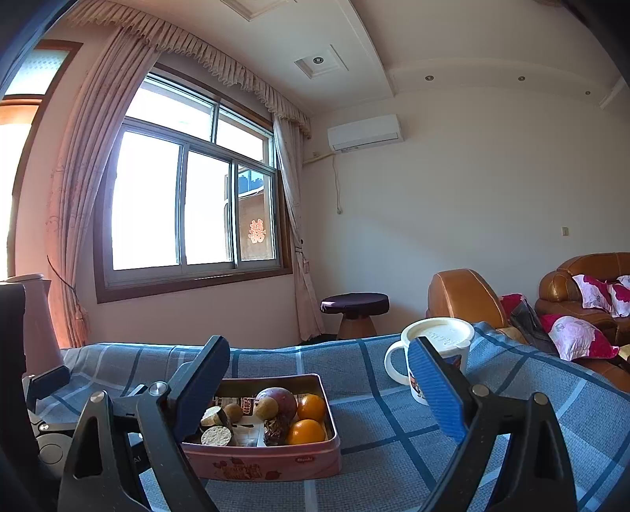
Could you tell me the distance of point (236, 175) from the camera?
1865 millimetres

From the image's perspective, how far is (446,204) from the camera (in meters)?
2.061

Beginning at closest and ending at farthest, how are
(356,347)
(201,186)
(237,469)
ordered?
(237,469) < (356,347) < (201,186)

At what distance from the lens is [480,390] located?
0.227 feet

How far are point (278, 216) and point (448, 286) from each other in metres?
1.744

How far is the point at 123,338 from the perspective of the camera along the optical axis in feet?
3.028

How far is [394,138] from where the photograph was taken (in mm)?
2139

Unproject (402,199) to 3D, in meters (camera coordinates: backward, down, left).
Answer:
(-2.252, -0.720, -0.850)

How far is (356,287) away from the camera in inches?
99.42

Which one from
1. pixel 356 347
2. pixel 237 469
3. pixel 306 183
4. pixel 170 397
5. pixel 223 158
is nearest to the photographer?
pixel 170 397

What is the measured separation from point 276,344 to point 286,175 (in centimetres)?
162.8

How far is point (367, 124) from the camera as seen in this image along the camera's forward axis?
218.8 cm

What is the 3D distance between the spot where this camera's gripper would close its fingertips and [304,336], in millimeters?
2431

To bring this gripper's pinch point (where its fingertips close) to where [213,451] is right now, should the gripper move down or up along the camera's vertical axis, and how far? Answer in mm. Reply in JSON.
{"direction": "down", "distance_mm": 122}

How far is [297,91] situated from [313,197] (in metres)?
1.248

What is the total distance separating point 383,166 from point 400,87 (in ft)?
3.394

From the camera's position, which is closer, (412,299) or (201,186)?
(201,186)

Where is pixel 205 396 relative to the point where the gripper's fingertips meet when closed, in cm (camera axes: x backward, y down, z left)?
(4.5, 1.6, 4.8)

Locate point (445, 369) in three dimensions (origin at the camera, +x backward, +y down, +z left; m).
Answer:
(-0.086, 0.041, -0.054)

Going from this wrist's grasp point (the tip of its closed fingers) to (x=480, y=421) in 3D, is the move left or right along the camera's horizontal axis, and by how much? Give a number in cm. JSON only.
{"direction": "right", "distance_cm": 5.2}

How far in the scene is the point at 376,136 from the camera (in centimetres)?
217.3

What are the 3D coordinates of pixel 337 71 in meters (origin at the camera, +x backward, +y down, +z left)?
(-1.770, -1.955, -0.193)

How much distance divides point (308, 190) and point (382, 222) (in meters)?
0.918

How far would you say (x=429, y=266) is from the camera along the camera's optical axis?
2.192m

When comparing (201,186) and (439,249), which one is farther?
(439,249)

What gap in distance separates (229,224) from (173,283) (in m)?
0.757

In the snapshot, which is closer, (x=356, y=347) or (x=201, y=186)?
(x=356, y=347)
